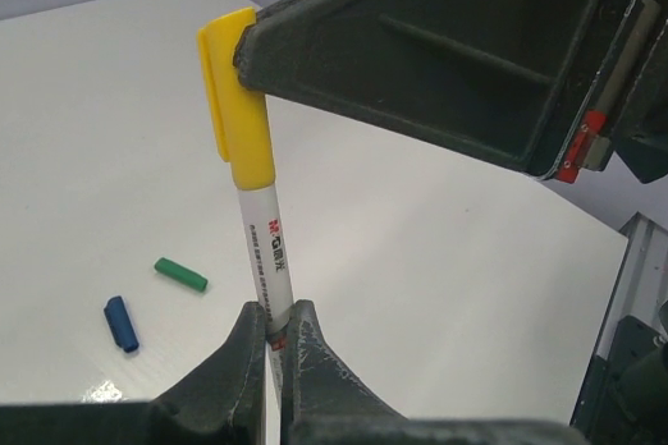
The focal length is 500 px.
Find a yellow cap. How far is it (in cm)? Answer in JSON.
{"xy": [236, 108], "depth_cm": 12.3}
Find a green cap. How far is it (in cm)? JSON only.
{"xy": [165, 267], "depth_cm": 38.6}
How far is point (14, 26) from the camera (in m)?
0.57
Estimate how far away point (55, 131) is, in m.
0.47
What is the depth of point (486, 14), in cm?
12.5
